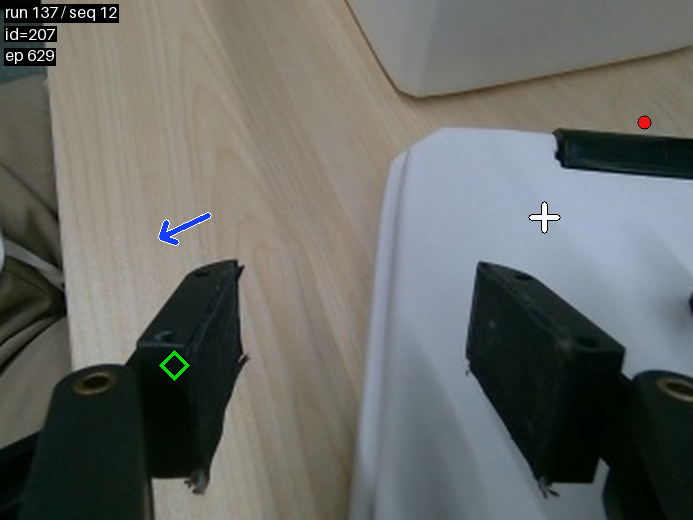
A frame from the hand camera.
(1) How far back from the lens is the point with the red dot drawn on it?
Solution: I'd say 21.8 centimeters.
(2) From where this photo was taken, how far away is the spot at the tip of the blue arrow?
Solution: Maybe 17.6 centimeters.
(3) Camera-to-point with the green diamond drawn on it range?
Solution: Depth: 6.7 centimeters.
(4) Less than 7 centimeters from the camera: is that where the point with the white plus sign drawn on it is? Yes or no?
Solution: No
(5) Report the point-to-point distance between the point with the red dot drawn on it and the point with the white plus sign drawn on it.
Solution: Around 10.4 centimeters.
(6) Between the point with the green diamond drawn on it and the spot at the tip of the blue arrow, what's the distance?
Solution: 12.0 centimeters
